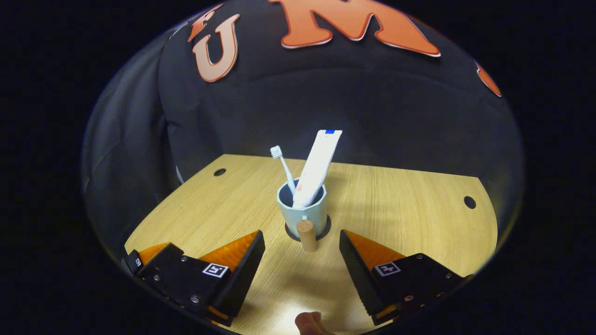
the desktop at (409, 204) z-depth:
0.31 meters
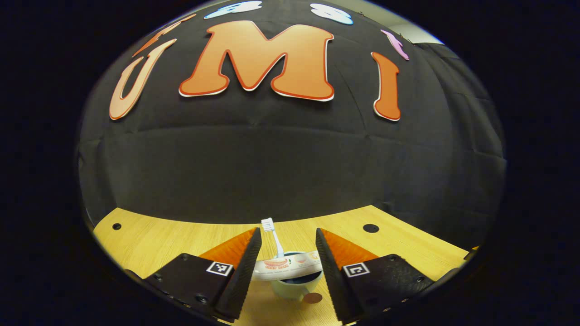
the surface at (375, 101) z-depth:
0.36 meters
